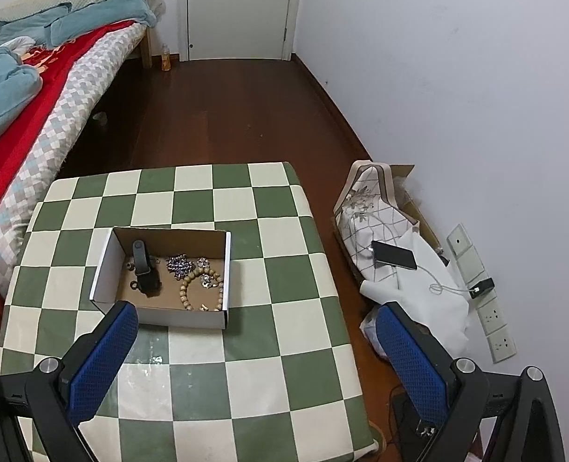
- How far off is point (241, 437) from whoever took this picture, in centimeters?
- About 29.3 centimetres.
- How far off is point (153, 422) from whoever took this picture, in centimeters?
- About 28.0 centimetres.
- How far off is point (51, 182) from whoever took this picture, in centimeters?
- About 53.3 centimetres.
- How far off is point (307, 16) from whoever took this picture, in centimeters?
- About 169.4 centimetres.
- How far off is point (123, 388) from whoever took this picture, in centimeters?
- About 29.8 centimetres.
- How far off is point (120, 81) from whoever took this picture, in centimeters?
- About 167.7 centimetres.
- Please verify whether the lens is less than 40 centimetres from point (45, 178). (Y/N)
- N.
